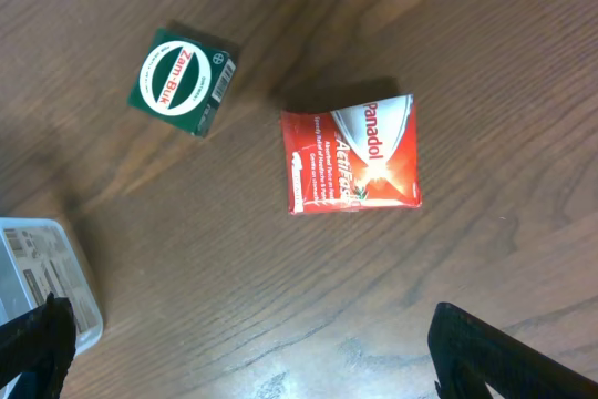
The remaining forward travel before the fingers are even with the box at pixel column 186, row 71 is 20 cm.
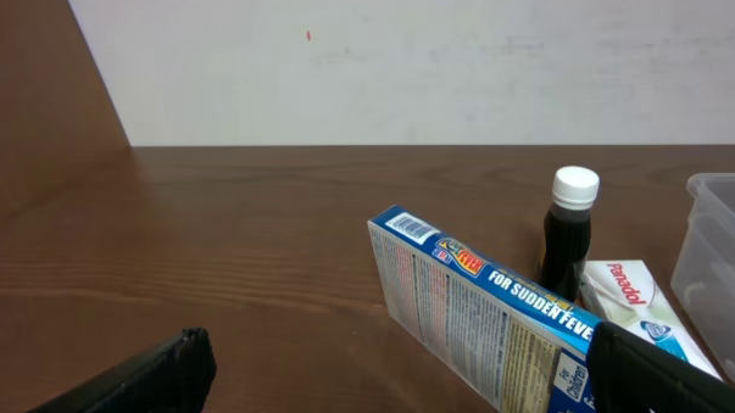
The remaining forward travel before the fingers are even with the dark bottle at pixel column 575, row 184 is 18 cm.
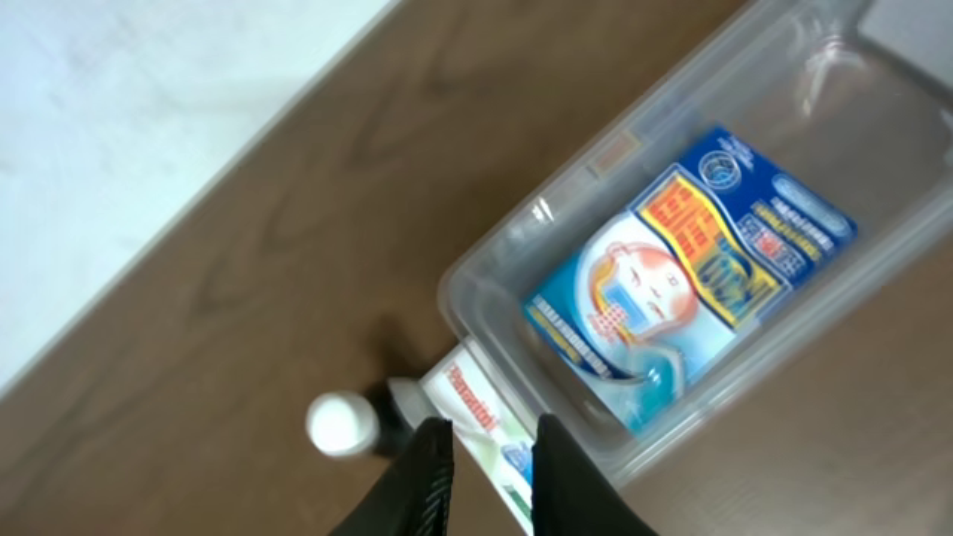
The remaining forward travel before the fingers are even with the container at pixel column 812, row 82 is 27 cm.
